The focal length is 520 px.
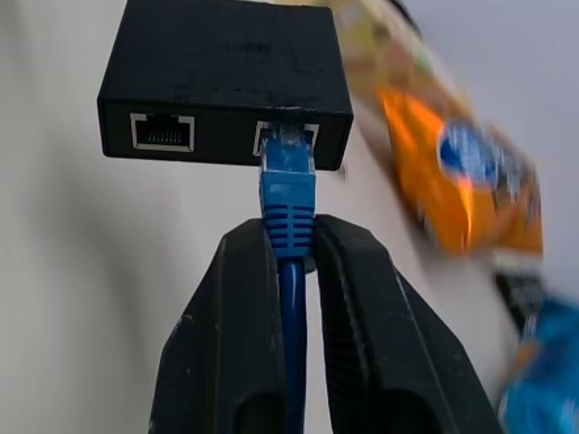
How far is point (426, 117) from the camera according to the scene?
0.373m

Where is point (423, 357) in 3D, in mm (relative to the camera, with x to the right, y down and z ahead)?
(16, 17, 66)

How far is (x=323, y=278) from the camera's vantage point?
8.7cm

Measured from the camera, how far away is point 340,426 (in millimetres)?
74

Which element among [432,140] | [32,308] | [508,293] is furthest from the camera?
[508,293]

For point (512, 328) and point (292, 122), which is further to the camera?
point (512, 328)

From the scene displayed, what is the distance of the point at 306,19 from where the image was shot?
13.1cm

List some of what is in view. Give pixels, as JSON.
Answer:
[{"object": "blue Ethernet cable", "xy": [288, 215]}]

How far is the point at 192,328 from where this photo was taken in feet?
0.231

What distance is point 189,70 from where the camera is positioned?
0.112 m

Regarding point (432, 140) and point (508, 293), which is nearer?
point (432, 140)

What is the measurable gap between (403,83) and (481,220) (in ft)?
0.426

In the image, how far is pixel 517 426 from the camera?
31.1 cm

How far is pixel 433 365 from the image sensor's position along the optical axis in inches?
2.61

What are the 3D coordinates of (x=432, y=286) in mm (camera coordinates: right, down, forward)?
(107, 52, 406)

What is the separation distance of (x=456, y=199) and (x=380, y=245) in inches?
11.47

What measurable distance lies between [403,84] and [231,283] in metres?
0.378

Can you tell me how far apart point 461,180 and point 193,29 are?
0.899ft
